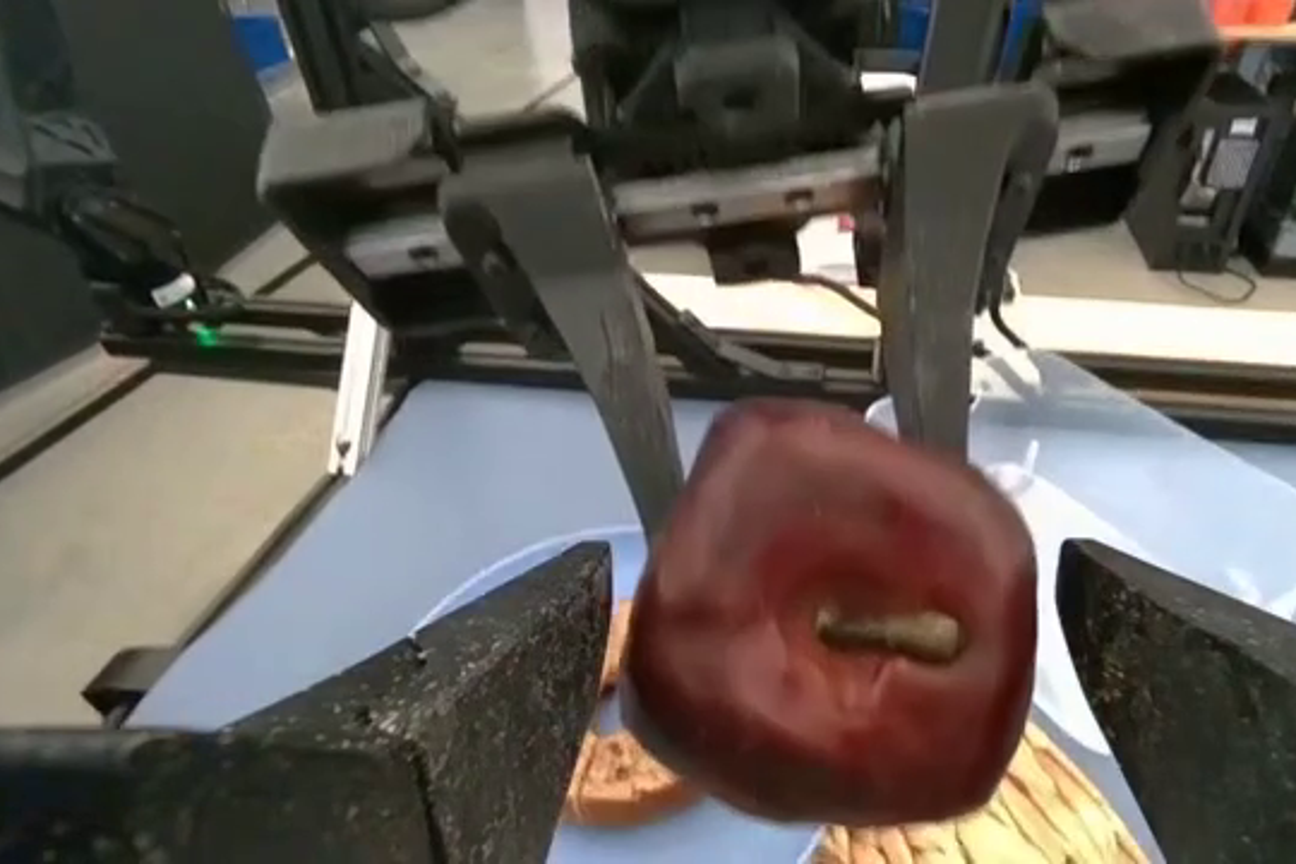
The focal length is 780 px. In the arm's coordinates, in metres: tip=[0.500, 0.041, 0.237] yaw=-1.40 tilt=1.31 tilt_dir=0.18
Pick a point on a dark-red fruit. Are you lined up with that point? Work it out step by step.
Dark-red fruit: at (826, 687)
Where the gripper would land if lowered vertically: (833, 568)
Error right in the picture ≈ -0.002 m
Error up in the picture ≈ -0.019 m
Picture right, in the arm's axes = (cos(yaw), sin(yaw)) = (cos(-1.40), sin(-1.40)) = (0.170, -0.985)
Picture up, in the arm's axes = (-sin(yaw), cos(yaw)) = (0.985, 0.170)
Move = error right * picture right + error up * picture up = -0.002 * (0.170, -0.985) + (-0.019) * (0.985, 0.170) = (-0.019, -0.001) m
Goal = tip + move = (0.500, 0.041) + (-0.019, -0.001) = (0.481, 0.040) m
Length of the move = sqrt((-0.019)^2 + (-0.001)^2) = 0.019 m
Lined up (within 0.02 m)? 0.019 < 0.02, so yes
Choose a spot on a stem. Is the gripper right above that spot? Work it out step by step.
Stem: at (922, 634)
Where the gripper would land if lowered vertically: (833, 568)
Error right in the picture ≈ 0.010 m
Error up in the picture ≈ -0.015 m
Picture right, in the arm's axes = (cos(yaw), sin(yaw)) = (cos(-1.40), sin(-1.40)) = (0.170, -0.985)
Picture up, in the arm's axes = (-sin(yaw), cos(yaw)) = (0.985, 0.170)
Move = error right * picture right + error up * picture up = 0.010 * (0.170, -0.985) + (-0.015) * (0.985, 0.170) = (-0.013, -0.012) m
Goal = tip + move = (0.500, 0.041) + (-0.013, -0.012) = (0.487, 0.029) m
Length of the move = sqrt((-0.013)^2 + (-0.012)^2) = 0.018 m
Lined up (within 0.02 m)? 0.018 < 0.02, so yes
